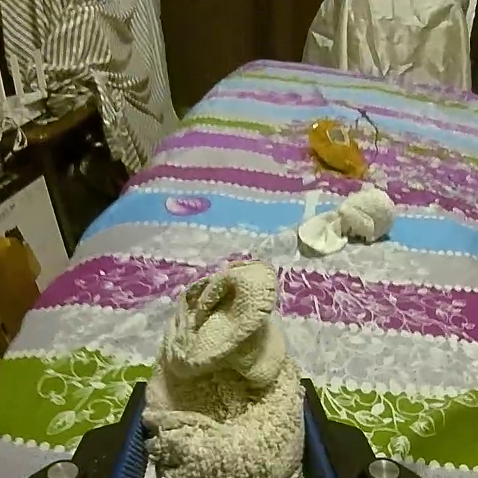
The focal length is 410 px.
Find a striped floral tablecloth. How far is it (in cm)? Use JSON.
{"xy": [422, 321], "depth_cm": 25.7}
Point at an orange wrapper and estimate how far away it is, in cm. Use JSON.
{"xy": [335, 147], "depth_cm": 45.7}
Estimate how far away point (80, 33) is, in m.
1.093
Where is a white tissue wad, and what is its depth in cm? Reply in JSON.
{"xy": [348, 221], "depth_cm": 33.7}
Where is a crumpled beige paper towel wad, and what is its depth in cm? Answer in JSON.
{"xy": [221, 388], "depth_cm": 9.6}
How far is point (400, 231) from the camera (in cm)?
35.6
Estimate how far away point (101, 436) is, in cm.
9.1
